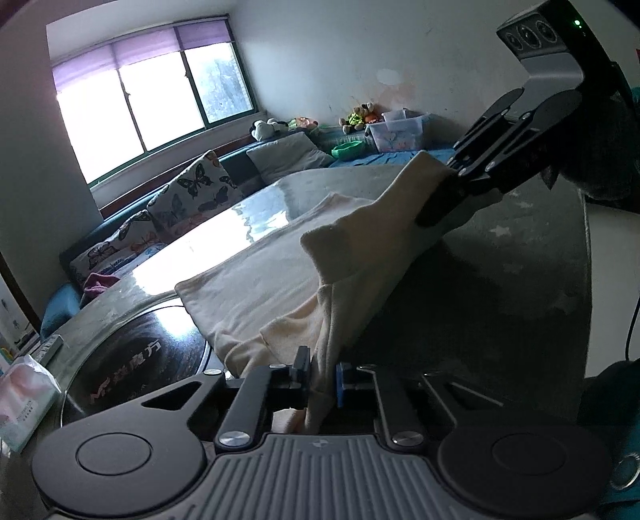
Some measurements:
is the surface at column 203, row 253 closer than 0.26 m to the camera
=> No.
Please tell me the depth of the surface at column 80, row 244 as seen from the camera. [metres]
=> 1.37 m.
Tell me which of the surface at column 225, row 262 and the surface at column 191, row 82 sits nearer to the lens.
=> The surface at column 225, row 262.
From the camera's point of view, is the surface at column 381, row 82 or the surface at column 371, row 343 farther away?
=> The surface at column 381, row 82.
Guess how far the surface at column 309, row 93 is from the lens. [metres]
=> 2.40 m.
